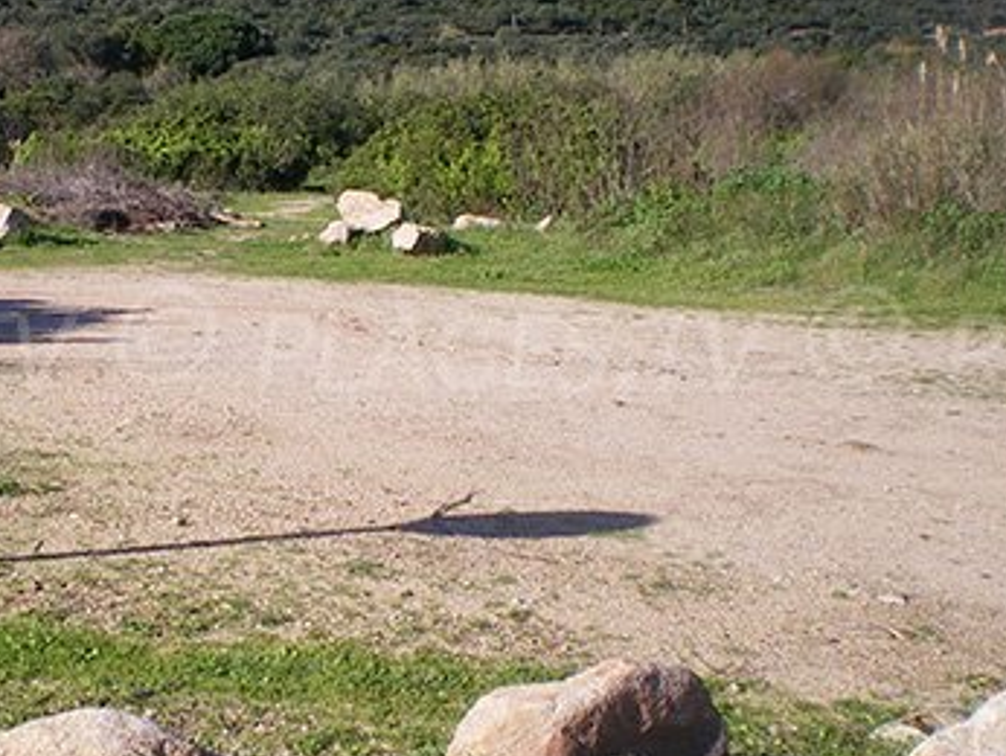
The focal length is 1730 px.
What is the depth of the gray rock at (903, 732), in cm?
502.3
